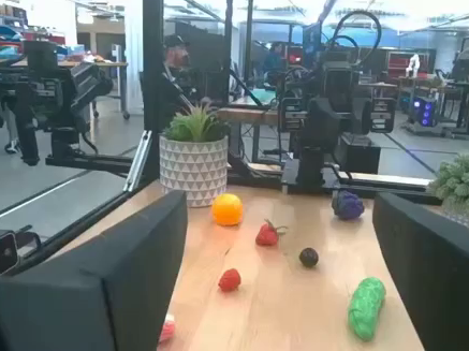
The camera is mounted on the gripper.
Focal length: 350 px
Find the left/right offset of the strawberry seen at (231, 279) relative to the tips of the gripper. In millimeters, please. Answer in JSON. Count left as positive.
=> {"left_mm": 33}
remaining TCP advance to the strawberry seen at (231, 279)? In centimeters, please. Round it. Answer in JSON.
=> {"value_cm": 24}
